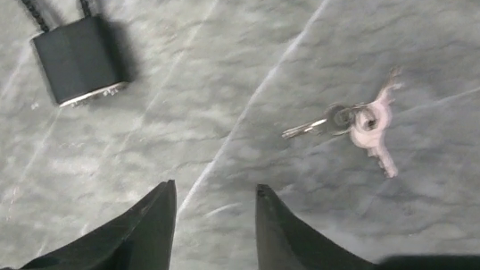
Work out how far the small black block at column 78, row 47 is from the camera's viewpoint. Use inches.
6.5 inches.
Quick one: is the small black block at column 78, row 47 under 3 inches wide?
Yep.
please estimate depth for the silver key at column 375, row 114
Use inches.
7.0 inches.
